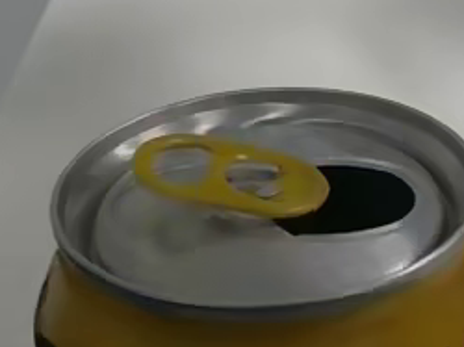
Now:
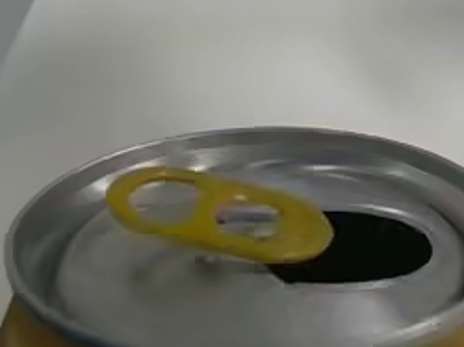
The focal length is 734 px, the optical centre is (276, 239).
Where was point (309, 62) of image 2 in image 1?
[316, 46]
